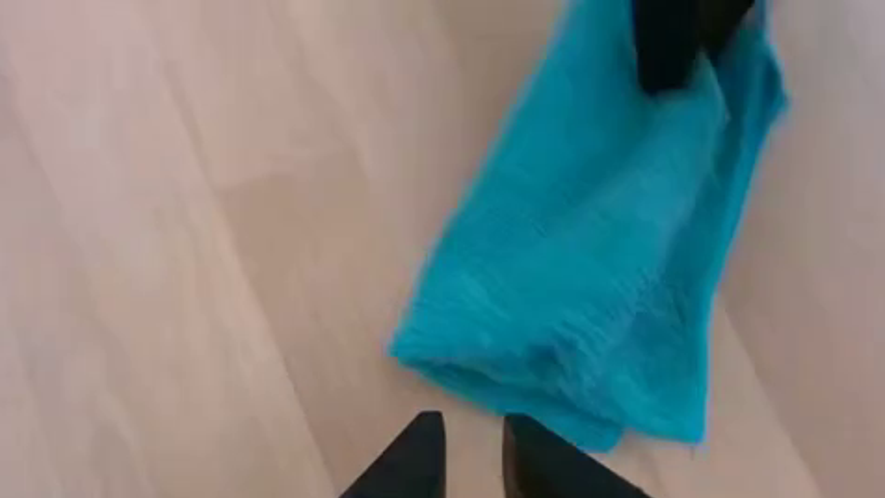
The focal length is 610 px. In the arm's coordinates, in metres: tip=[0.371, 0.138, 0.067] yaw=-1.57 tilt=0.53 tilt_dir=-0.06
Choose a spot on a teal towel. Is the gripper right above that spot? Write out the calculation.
Teal towel: at (553, 326)
Where the gripper would land: (455, 438)
Offset right in the image ≈ 0.026 m
Offset up in the image ≈ 0.032 m
Image right, in the arm's axes = (cos(yaw), sin(yaw)) = (cos(-1.57), sin(-1.57)) = (0.001, -1.000)
Image up, in the arm's axes = (-sin(yaw), cos(yaw)) = (1.000, 0.001)
Move = offset right × image right + offset up × image up = 0.026 × (0.001, -1.000) + 0.032 × (1.000, 0.001) = (0.032, -0.026) m
Target = tip + move = (0.371, 0.138) + (0.032, -0.026) = (0.403, 0.112) m
Length of the move = √(0.032² + (-0.026)²) = 0.041 m
Lined up (within 0.02 m)? 0.041 ≥ 0.02, so no
